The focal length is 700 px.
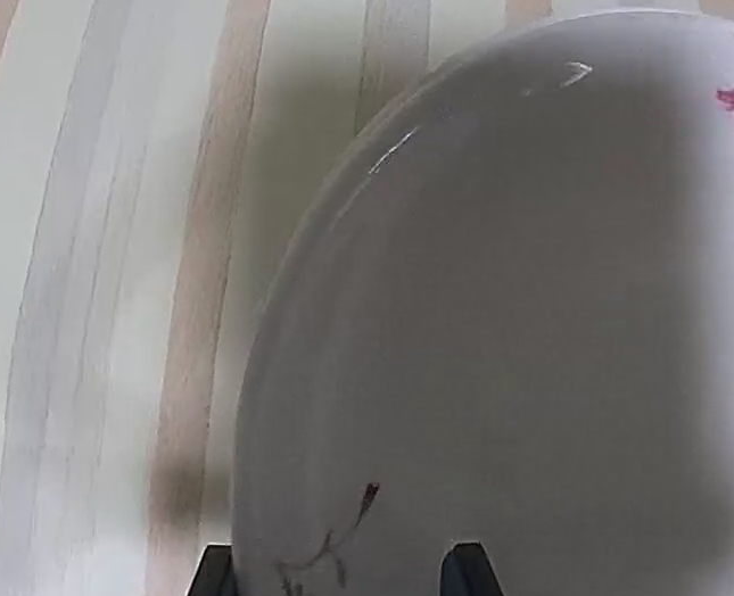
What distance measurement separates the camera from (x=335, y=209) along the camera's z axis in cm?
13.3

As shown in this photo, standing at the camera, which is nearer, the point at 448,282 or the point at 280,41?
the point at 448,282

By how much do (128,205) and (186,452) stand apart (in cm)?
6.6

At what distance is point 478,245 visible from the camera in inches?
5.91

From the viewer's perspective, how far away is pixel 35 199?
174 millimetres

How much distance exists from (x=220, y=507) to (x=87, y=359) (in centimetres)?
5.0

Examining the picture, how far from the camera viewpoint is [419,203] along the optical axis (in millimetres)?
142

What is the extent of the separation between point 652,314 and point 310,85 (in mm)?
107

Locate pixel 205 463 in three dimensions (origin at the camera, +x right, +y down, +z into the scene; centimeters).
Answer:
(-3.8, 3.9, 15.9)

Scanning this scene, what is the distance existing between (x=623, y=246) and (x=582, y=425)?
45 mm

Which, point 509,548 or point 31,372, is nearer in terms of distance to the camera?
point 509,548

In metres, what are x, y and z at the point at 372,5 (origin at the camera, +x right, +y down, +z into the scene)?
(0.002, -0.085, 0.191)

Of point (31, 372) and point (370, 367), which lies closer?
point (370, 367)

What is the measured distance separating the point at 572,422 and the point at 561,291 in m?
0.030

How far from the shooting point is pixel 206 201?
0.174 meters

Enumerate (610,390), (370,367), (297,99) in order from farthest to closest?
(297,99)
(610,390)
(370,367)

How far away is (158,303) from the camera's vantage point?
0.549 feet

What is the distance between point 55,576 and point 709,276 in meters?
0.183

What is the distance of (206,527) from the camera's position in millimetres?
155

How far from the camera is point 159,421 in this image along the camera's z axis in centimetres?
16.0

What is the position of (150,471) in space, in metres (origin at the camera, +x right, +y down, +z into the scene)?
(-0.052, 0.041, 0.157)

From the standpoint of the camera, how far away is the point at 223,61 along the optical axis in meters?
0.185

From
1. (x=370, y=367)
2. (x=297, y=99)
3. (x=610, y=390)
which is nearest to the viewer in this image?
(x=370, y=367)
